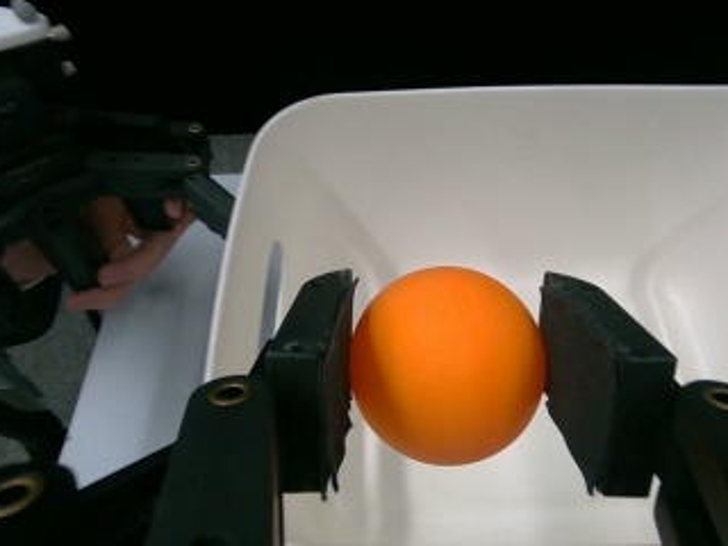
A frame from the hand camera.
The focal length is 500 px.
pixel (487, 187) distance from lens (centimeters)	26.8
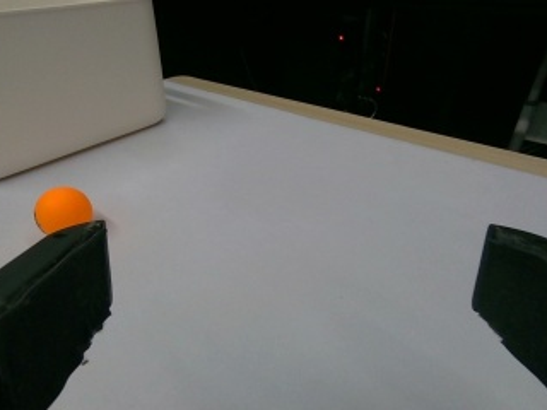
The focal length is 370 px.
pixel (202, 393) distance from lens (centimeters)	17.5
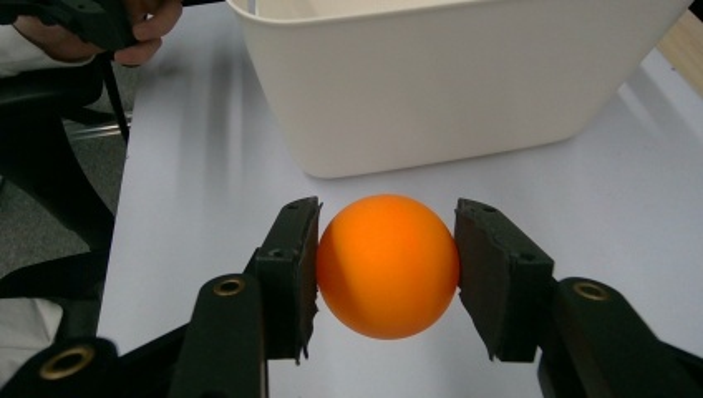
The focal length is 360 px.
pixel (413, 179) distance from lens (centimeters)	28.8
